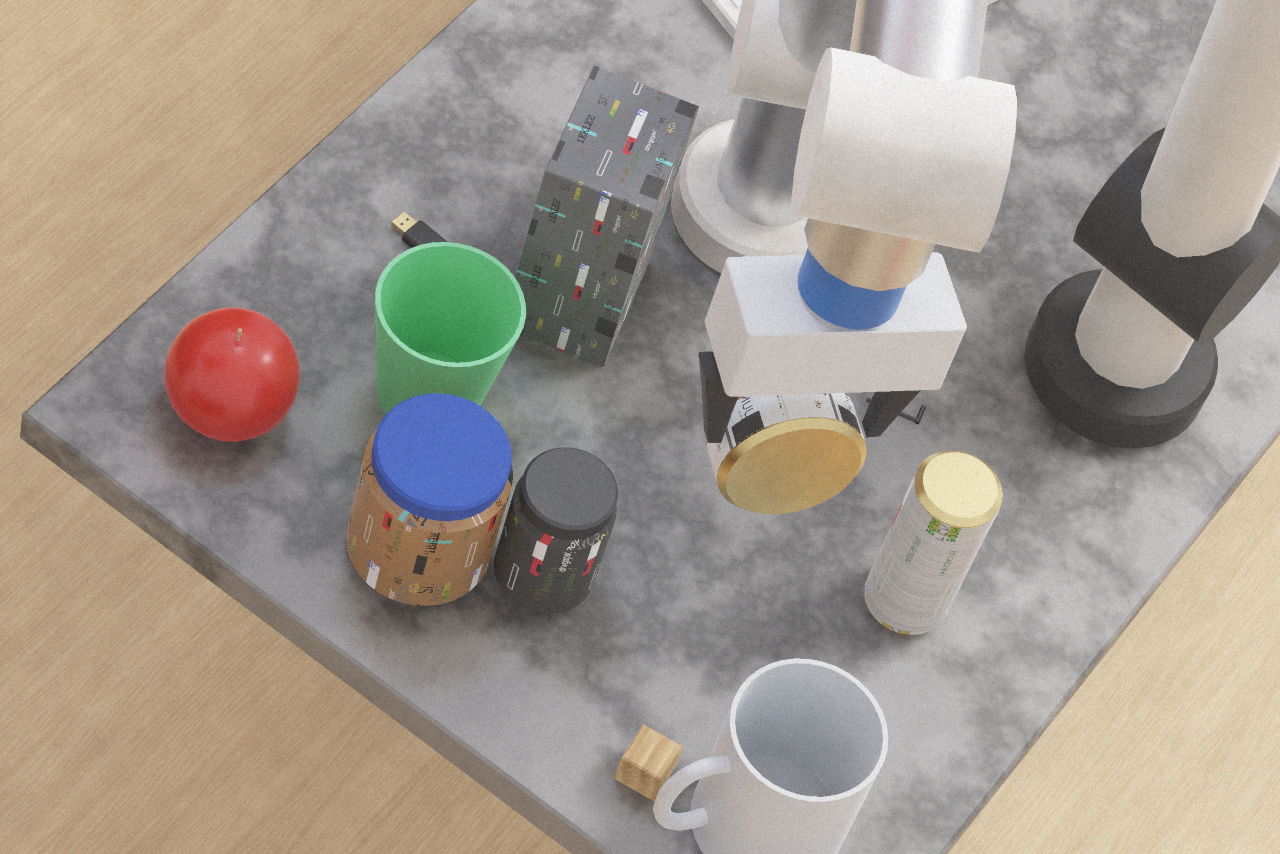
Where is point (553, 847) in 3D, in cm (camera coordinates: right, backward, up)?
(-6.9, -297.0, -33.5)

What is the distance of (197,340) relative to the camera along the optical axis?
7.264ft

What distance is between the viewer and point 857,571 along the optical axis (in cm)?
229.5

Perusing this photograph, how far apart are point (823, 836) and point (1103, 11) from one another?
73.7cm

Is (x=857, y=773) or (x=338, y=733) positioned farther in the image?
(x=338, y=733)

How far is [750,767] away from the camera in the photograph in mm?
2074

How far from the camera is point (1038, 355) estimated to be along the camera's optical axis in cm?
237.6

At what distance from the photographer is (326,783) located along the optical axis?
2.96 meters

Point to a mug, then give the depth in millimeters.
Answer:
[793, 748], 2197 millimeters

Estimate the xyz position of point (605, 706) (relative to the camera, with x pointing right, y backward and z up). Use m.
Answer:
(-0.020, -2.209, -0.165)

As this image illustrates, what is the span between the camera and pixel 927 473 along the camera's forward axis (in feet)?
7.15

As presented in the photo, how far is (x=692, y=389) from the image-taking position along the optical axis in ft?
7.70

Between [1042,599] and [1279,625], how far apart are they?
3.156 ft

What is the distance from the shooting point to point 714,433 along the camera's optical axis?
2038 mm

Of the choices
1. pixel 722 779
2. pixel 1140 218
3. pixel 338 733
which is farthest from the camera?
pixel 338 733

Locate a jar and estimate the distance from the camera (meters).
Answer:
[556, 530], 2.158 meters

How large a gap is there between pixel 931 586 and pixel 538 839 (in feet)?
2.70

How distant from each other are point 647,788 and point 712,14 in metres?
0.60

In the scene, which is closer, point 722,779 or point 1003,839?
point 722,779
